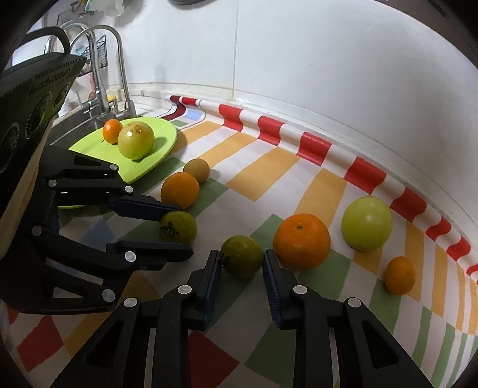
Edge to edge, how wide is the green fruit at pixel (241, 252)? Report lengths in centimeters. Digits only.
2.5
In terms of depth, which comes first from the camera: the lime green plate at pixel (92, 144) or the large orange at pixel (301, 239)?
large orange
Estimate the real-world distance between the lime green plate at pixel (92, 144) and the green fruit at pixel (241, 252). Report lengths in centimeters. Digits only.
31.5
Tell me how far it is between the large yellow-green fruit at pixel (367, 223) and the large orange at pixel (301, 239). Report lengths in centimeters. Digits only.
6.5
